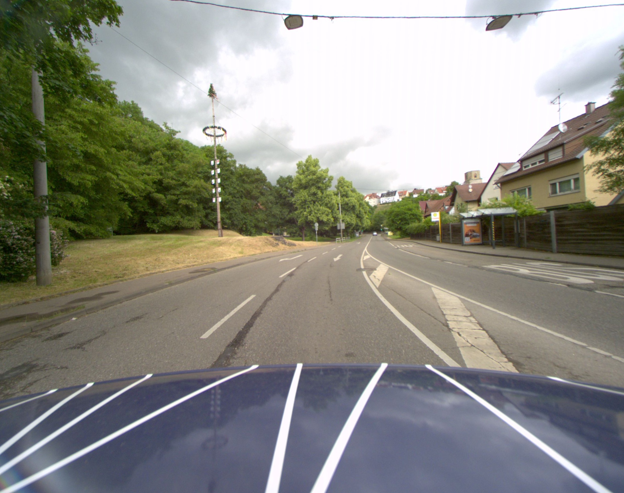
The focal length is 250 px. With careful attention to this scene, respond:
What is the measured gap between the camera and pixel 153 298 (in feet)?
23.4

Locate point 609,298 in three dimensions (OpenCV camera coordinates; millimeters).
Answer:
(6963, 1212, 6273)

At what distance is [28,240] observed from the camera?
831 cm

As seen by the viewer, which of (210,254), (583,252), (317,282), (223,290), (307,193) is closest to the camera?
(223,290)

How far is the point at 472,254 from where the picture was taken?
1641 cm

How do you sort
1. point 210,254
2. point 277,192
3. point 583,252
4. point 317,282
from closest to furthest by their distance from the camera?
point 317,282 < point 583,252 < point 210,254 < point 277,192

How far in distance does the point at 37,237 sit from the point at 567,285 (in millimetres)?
15598

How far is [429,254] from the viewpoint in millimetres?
18689

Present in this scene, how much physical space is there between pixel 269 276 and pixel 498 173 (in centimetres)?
4346

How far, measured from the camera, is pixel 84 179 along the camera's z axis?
15.2 meters

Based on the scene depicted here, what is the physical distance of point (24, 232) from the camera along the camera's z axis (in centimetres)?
833

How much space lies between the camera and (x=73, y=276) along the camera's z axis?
30.0 ft

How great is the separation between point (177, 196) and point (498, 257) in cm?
3461

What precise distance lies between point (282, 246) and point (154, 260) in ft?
50.0

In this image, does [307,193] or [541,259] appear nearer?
[541,259]

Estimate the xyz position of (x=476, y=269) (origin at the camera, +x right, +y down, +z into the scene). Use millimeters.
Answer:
(7161, 993, 11379)

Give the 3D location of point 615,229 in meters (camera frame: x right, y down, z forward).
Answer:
(11.80, -0.67, 10.36)

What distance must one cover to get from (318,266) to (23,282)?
11256 millimetres

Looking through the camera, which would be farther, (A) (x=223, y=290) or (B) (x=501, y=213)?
(B) (x=501, y=213)

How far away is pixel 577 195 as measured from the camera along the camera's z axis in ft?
70.3

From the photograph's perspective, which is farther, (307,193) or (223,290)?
(307,193)

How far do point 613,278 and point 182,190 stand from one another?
38.1 meters

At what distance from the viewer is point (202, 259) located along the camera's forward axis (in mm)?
15680
